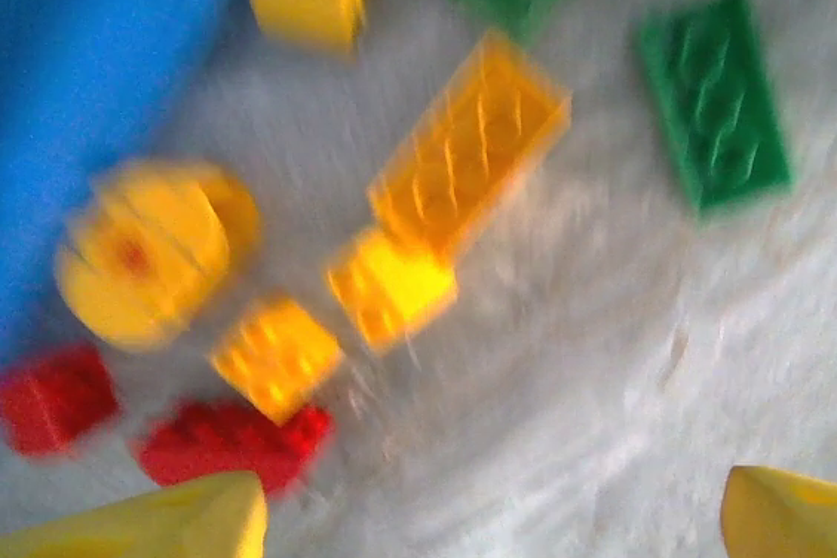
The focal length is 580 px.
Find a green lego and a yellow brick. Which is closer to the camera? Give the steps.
Green lego: pixel (701, 52), depth ≈ 17.1 cm
Yellow brick: pixel (278, 353), depth ≈ 20.5 cm
Compare the depths: 17.1 < 20.5
Closer: green lego
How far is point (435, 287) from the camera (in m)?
0.20
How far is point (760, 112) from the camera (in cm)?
17.4
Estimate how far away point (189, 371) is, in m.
0.23
